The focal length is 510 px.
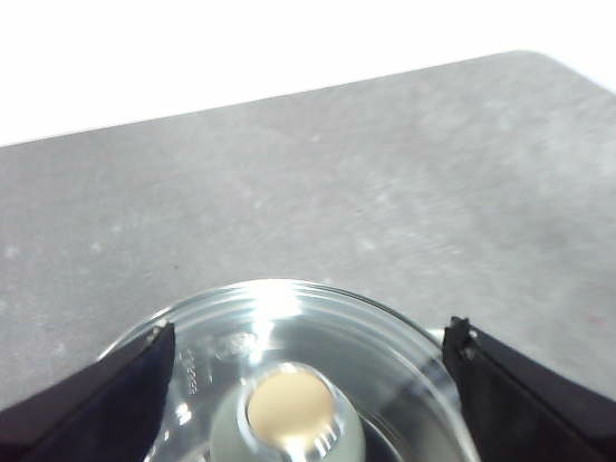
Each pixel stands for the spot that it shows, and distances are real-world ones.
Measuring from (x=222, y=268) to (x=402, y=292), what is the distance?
185mm

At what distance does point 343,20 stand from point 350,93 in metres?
0.107

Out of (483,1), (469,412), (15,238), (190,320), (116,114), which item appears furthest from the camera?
(483,1)

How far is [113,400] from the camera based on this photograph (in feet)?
0.314

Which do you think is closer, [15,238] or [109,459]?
[109,459]

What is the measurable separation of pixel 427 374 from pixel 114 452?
244mm

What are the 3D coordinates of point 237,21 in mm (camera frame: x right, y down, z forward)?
(-95, -281, 685)

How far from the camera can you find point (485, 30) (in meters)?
0.908

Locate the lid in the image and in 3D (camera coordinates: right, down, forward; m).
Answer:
(393, 356), at (0.054, 0.080, 0.322)

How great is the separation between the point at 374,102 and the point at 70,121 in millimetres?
434

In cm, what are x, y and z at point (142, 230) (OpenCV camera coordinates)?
(-17.9, -0.1, 55.0)

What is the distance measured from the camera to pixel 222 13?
26.34 inches

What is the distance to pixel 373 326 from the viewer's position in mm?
323

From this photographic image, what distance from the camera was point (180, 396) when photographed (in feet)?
1.044

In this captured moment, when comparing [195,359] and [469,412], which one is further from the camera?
[195,359]

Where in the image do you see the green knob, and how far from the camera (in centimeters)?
[290, 417], 21.0 centimeters

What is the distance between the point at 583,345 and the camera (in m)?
0.485

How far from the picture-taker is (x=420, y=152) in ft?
2.304

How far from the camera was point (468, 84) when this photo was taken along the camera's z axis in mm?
858
